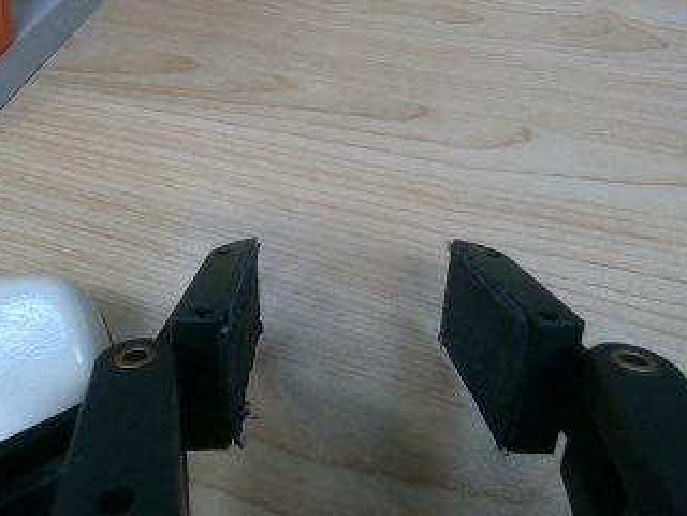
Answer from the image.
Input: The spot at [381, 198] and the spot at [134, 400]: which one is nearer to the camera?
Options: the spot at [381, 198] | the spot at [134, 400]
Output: the spot at [134, 400]
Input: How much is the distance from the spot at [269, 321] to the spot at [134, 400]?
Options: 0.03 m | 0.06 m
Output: 0.06 m
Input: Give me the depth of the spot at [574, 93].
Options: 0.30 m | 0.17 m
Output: 0.17 m
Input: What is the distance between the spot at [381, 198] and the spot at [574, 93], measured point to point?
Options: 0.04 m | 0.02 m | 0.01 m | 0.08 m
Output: 0.08 m
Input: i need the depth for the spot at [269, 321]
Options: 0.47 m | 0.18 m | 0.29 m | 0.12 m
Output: 0.12 m
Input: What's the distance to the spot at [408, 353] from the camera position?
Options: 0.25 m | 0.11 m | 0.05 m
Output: 0.11 m
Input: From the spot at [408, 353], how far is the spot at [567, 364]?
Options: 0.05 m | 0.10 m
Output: 0.05 m
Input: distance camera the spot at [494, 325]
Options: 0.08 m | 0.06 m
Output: 0.08 m
